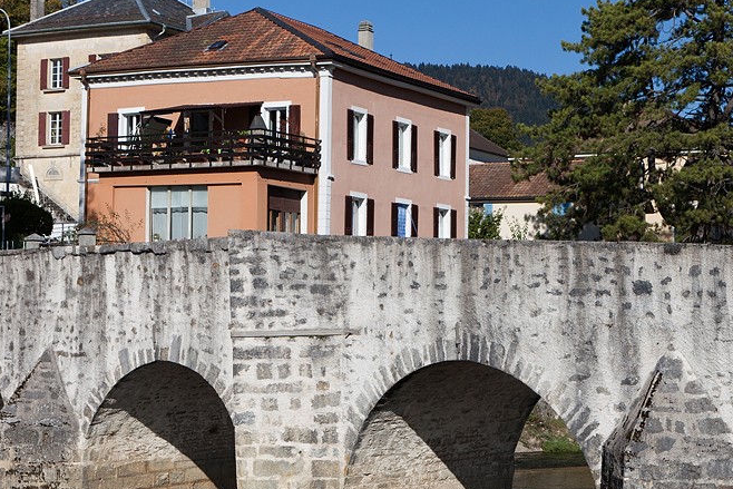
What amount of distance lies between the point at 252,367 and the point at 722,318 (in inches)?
273

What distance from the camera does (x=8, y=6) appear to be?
57.9m

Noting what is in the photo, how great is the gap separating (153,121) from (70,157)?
15.4m

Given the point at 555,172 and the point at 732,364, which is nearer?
the point at 732,364

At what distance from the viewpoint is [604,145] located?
30.8 metres

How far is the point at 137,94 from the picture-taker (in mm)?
34145

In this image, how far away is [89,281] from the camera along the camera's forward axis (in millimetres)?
22829

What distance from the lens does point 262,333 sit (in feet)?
63.0

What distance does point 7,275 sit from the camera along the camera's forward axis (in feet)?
81.1

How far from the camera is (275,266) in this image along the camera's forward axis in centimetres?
1915

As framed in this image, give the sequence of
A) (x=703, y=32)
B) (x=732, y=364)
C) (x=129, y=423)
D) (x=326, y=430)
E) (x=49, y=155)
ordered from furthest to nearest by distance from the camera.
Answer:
(x=49, y=155), (x=703, y=32), (x=129, y=423), (x=326, y=430), (x=732, y=364)

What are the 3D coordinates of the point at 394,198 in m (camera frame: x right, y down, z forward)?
(0.70, -1.12, 34.63)

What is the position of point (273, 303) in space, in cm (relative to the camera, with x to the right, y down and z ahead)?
(-125, 80, 1916)

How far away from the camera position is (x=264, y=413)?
19.1 meters

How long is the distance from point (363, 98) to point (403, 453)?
15217 mm

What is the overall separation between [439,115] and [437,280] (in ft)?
61.6

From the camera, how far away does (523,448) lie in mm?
33283

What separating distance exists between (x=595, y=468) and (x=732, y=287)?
8.68 feet

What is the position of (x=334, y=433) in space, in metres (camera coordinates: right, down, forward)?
(-0.42, 2.52, 18.70)

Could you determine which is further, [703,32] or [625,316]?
[703,32]

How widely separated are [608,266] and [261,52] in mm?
17880

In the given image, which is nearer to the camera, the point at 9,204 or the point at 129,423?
the point at 129,423

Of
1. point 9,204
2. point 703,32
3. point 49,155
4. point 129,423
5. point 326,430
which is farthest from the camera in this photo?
point 49,155
